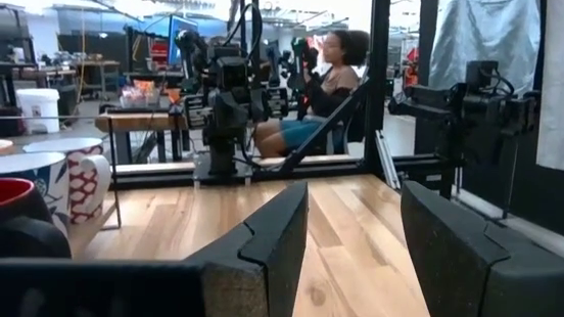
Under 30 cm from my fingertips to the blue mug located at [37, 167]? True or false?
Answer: false
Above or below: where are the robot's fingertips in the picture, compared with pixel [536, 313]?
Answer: above
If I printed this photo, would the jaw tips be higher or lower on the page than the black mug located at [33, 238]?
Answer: higher
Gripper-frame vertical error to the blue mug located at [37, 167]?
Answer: 9.3 cm down
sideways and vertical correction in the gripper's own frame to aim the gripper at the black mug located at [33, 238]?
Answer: 23.9 cm left, 10.3 cm down
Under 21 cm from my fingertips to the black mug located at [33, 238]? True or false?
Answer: false
